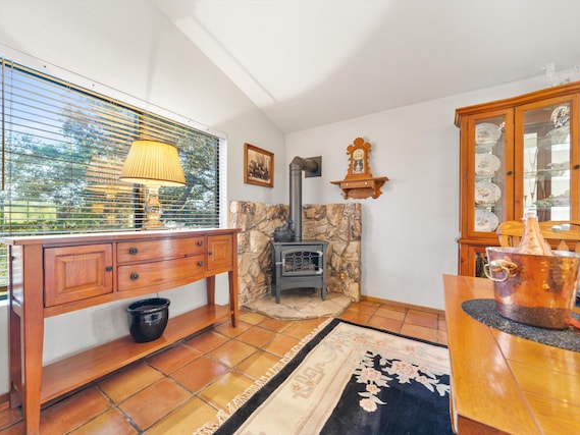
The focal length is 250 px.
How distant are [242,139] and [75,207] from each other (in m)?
1.73

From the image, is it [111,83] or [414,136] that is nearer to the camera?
[111,83]

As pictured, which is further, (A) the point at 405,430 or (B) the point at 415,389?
(B) the point at 415,389

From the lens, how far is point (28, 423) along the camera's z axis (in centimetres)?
106

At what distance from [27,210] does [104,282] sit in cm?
69

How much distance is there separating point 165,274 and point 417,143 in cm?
274

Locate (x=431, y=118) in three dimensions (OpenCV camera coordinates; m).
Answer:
(1.48, -1.04, 2.66)

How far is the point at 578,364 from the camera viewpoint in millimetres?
456

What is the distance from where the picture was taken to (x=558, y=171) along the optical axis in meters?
1.91

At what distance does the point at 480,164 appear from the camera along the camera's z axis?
7.12ft

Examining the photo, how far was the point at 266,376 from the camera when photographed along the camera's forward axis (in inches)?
61.0

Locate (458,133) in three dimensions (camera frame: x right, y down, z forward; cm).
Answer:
(168, -84, 254)

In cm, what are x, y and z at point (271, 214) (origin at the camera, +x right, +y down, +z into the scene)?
(-24, -4, 319)

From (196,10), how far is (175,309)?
2.50 m

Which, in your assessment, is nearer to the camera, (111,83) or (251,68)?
(111,83)

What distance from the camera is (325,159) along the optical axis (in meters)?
3.30

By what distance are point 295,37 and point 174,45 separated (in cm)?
105

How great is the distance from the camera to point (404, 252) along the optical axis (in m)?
2.81

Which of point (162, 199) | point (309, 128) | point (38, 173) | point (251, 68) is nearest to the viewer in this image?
point (38, 173)

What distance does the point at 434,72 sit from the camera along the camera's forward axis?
230 cm

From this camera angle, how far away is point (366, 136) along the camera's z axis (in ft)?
9.93

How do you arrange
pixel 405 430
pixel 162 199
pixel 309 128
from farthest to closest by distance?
pixel 309 128, pixel 162 199, pixel 405 430

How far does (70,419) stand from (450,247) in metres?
3.13
